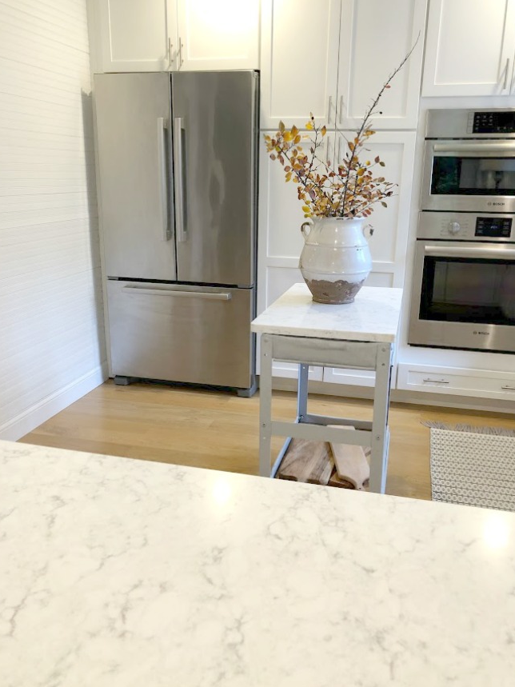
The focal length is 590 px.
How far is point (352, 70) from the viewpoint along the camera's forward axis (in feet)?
9.71

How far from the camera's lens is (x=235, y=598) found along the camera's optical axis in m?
0.53

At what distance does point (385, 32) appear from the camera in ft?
9.43

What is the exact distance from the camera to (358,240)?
80.0 inches

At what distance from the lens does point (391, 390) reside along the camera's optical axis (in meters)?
3.39

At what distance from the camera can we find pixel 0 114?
2.61 meters

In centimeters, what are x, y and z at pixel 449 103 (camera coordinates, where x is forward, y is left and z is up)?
(288, -93, 116)

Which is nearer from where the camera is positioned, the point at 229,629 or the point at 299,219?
the point at 229,629

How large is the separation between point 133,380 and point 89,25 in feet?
6.60

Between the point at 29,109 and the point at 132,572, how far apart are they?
277 centimetres

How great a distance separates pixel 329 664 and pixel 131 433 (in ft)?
8.51

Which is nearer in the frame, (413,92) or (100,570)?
(100,570)

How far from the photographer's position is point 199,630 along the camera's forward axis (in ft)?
1.62

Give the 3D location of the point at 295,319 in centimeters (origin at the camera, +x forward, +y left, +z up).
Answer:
(195, -12, 8)

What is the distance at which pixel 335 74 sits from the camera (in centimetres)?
298

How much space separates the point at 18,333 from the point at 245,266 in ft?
3.97

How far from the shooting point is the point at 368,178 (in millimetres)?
1914

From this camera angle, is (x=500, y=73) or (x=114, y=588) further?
(x=500, y=73)

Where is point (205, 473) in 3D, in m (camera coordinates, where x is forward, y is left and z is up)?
(0.76, 0.07, -0.17)

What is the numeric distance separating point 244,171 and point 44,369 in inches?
57.7

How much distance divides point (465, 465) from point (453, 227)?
117 centimetres
